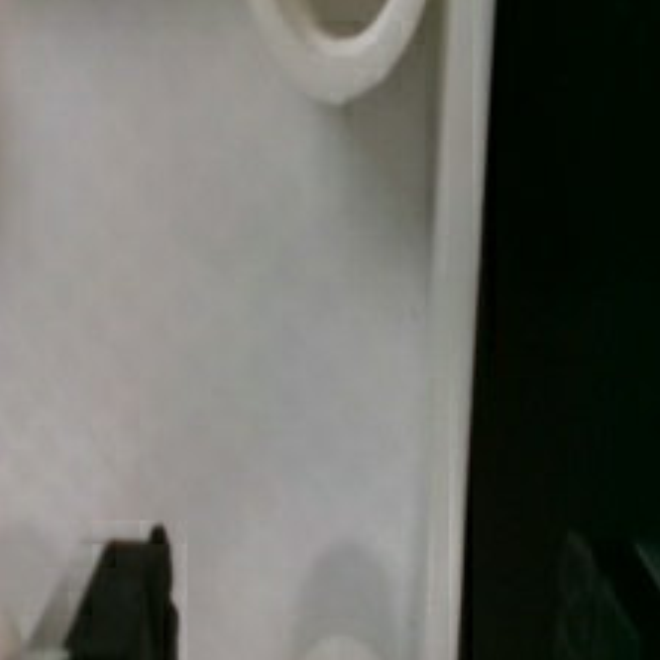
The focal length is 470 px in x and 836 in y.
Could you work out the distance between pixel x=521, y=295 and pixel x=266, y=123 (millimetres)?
59 mm.

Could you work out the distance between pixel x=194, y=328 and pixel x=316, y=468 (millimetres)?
37 mm.

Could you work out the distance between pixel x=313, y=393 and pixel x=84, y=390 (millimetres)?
61 mm.

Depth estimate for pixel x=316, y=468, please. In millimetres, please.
120 mm.

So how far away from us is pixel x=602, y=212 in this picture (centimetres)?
8.8 cm.

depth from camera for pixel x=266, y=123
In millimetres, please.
106 mm.

